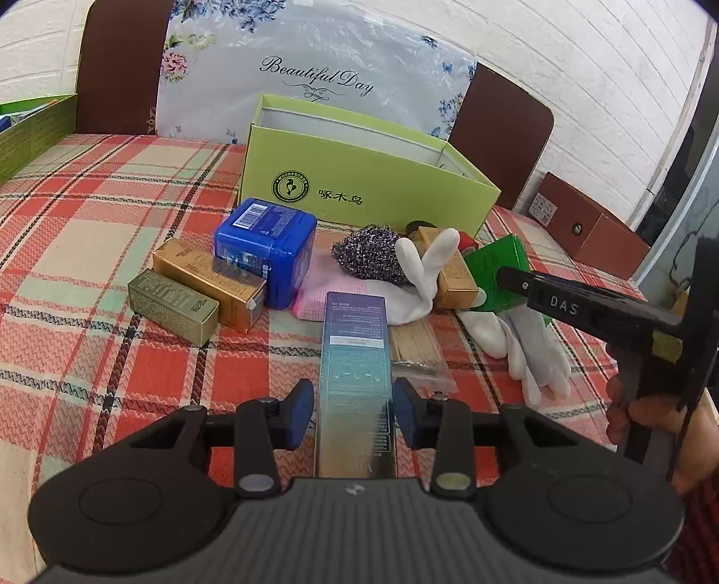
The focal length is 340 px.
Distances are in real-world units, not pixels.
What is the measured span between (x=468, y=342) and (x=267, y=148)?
0.790 ft

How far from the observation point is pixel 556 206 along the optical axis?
56.7cm

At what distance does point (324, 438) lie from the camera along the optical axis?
12.6 cm

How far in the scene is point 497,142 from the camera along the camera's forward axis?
0.523 meters

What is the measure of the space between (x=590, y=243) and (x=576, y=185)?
0.225 metres

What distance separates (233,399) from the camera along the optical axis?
6.61 inches

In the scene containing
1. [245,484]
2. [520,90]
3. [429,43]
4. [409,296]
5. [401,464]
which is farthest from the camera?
[520,90]

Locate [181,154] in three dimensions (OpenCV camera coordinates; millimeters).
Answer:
(-229, -198, 366)

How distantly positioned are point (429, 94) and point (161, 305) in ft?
1.621

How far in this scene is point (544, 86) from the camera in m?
0.465

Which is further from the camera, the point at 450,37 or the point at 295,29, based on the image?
the point at 450,37

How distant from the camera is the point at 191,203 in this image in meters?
0.291

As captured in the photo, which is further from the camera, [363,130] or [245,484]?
[363,130]

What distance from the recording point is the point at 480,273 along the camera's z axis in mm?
285

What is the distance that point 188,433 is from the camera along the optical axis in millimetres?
76

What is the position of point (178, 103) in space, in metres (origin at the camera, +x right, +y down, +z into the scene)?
(-0.267, -0.304, 0.387)

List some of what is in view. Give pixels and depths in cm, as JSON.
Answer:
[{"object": "long carton", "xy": [355, 360], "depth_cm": 15.4}, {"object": "desk", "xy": [113, 216], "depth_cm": 24.1}]

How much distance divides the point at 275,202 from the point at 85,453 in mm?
266
